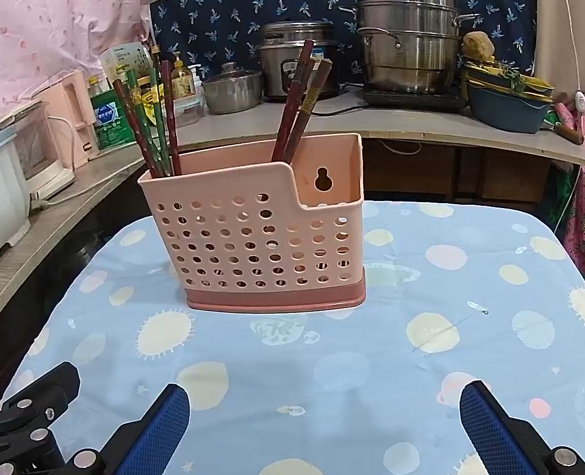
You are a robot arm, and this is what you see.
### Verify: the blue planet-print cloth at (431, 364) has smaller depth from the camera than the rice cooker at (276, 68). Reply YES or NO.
YES

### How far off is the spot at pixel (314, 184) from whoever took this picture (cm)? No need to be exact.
about 31 centimeters

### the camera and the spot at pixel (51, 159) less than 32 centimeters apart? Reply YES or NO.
NO

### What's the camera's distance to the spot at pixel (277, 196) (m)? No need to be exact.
about 0.25 meters

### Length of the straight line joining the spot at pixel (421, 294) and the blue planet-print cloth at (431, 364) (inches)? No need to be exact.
about 3 inches

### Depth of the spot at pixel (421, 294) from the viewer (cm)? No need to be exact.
about 30 centimeters

